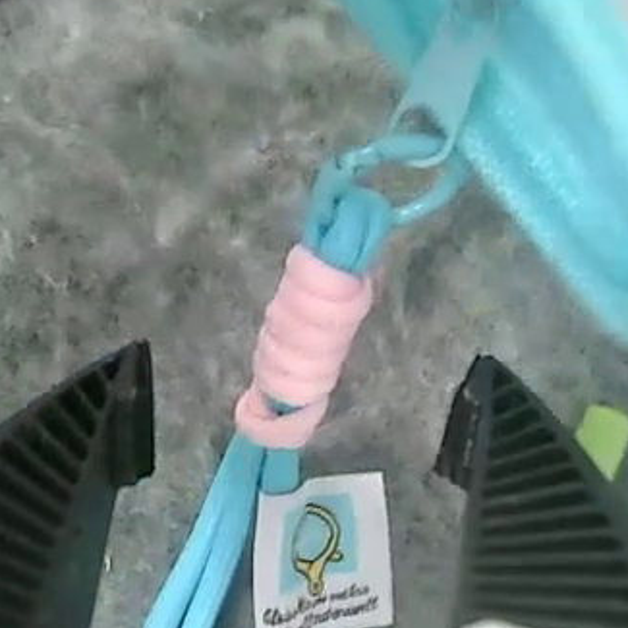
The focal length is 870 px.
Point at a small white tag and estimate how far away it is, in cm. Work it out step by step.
Position in the image: (321, 561)
Opposite edges: (253, 570), (388, 561)
Apparent size = √((388 - 253)² + (570 - 561)²) = 135 px
Physical size ≈ 2.6 cm
Distance from the camera = focal length × physical size / apparent size = 870 × 2.6 / 135 = 16.8 cm
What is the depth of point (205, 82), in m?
0.180
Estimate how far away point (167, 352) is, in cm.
17.3
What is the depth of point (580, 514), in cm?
9.7
